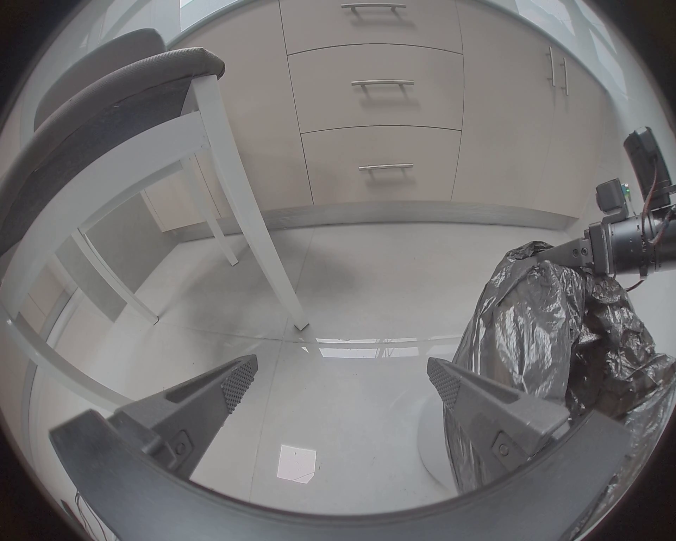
Pixel 379,274 has a depth from the camera of 47.0 cm.
Pixel 318,327 appears at a camera distance of 37.7 cm.
Of pixel 322,203 and pixel 306,431, the one sitting further away is pixel 322,203.
Pixel 239,418 sits 24.6 cm from the camera.
From where the picture was taken, pixel 366,410 is about 25.0 cm away.
The estimated distance from pixel 318,327 to pixel 322,203 is 38.9 cm.
In the real scene, pixel 366,410 and pixel 306,431 are separated by 10.3 cm, point to point.
